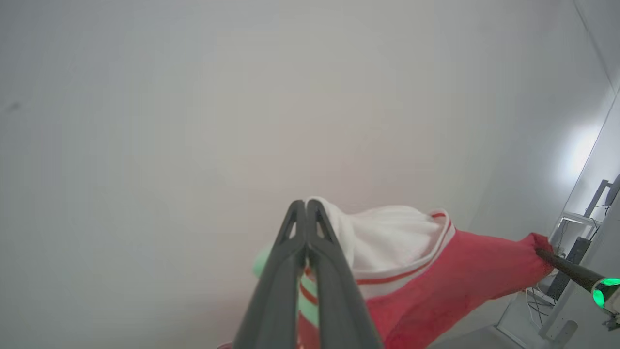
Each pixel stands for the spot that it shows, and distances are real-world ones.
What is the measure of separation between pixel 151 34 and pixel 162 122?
107 mm

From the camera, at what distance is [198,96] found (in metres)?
0.318

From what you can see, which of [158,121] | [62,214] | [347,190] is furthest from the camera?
[347,190]

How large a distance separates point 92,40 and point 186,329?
398 millimetres

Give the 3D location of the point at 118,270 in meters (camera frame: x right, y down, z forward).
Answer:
(-0.232, 0.105, 0.274)

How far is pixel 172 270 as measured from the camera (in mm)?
302

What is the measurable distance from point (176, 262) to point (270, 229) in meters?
0.127

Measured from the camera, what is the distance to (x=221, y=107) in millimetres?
331

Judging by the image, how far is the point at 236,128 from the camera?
342 mm

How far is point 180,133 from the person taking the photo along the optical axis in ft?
1.032

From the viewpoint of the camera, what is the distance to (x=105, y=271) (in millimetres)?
268

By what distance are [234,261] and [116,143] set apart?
21.6 cm

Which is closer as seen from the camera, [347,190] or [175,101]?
[175,101]

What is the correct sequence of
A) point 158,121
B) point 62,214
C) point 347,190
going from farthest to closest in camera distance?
1. point 347,190
2. point 158,121
3. point 62,214

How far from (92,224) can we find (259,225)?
0.187 meters

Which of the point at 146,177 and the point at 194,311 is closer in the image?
the point at 146,177

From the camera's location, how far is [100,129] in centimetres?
27.9

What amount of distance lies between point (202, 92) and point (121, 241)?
21.0cm

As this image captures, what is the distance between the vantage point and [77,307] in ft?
0.874

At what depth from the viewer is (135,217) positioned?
0.869 feet

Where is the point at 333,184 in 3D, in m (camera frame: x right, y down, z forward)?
(0.034, 0.001, 0.390)

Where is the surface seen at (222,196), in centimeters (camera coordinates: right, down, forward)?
(-11.4, 1.6, 30.0)
